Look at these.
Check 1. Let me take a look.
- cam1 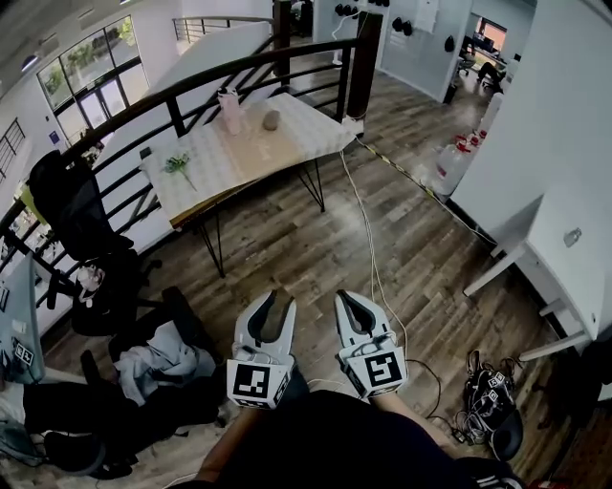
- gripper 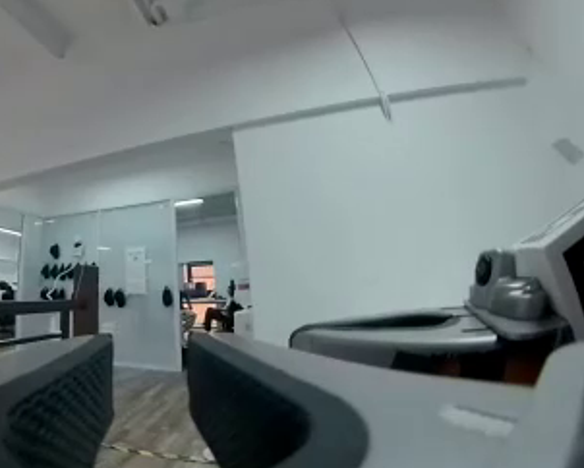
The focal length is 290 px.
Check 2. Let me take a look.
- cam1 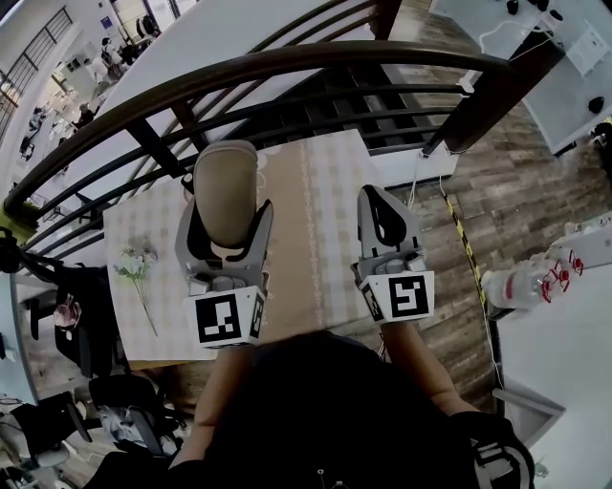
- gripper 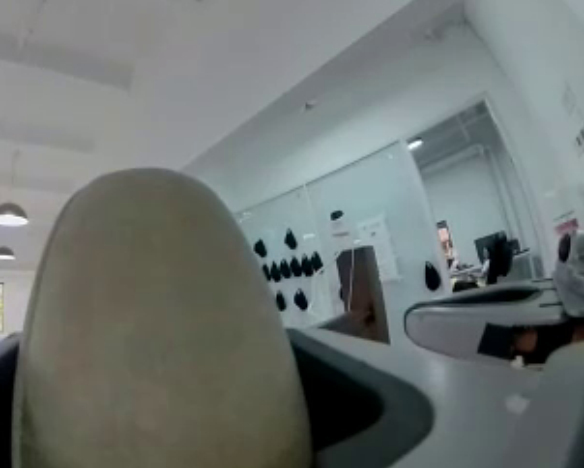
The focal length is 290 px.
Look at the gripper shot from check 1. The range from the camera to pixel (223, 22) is 2.2 meters.
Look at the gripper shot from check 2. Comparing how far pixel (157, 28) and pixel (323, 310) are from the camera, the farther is pixel (323, 310).
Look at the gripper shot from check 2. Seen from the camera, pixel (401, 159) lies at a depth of 3.3 meters.
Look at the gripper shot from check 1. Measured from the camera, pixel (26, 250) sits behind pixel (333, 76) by 1.4 meters.
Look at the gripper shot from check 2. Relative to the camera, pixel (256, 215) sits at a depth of 4.5 meters.
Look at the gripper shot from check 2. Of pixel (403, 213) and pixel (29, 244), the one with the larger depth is pixel (29, 244).
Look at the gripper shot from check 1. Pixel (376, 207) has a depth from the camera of 2.0 meters.
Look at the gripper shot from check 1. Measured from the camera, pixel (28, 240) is 3.5 meters away.
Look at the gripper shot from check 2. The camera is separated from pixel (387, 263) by 3.4 meters.
